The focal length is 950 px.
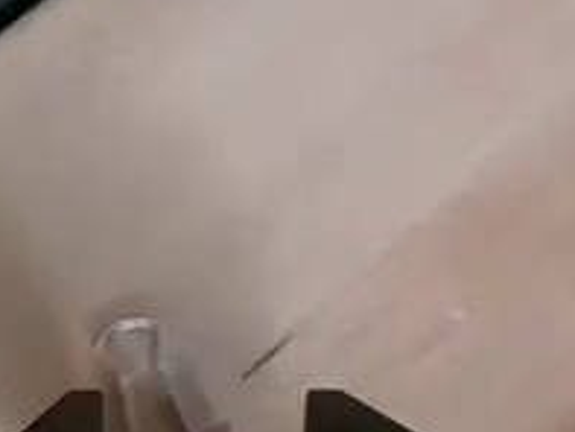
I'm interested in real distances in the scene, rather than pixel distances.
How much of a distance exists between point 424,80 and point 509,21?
14 millimetres

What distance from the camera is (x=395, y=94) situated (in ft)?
0.407

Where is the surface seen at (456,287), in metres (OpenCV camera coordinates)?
(0.021, 0.009, 0.125)

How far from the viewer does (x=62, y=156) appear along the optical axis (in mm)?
112

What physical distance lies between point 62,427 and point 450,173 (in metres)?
0.061

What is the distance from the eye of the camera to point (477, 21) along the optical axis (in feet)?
0.419

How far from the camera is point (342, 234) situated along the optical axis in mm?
121

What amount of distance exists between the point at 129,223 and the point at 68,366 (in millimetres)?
19

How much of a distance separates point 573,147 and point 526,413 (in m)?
0.035

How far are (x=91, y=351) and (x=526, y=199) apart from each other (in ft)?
0.193

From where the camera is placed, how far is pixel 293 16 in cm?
12.1

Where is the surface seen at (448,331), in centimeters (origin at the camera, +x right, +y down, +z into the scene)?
(2.0, 1.5, 12.4)

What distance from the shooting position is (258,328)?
0.117 m

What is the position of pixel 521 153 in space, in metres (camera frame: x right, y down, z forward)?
(0.029, -0.008, 0.128)

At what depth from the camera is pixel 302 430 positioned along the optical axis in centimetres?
11.8

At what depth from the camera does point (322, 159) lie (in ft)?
0.396

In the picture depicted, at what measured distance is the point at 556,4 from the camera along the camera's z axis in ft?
0.429
